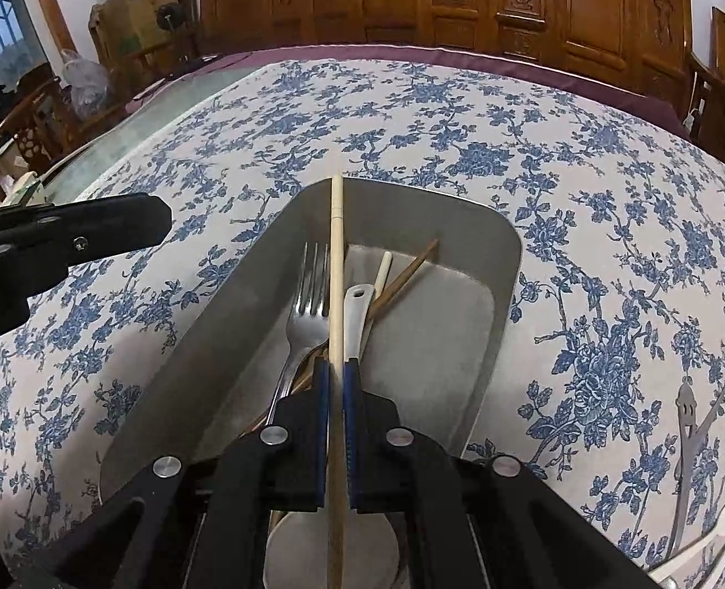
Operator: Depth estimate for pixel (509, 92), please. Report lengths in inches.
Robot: 14.6 inches
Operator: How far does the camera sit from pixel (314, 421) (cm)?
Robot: 8.7 centimetres
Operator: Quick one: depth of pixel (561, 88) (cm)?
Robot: 64.5 centimetres
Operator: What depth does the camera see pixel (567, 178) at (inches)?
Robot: 10.0 inches
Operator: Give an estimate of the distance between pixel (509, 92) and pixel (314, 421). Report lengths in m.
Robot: 0.467 metres
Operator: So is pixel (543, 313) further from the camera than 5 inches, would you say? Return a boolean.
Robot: True
